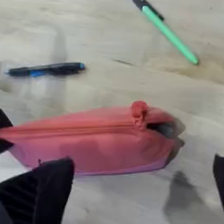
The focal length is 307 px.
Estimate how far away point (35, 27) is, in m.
0.49
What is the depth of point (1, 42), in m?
0.51
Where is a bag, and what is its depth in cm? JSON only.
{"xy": [92, 138], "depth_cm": 33.4}
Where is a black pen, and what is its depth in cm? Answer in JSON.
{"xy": [47, 70], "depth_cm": 46.3}
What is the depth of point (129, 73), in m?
0.43
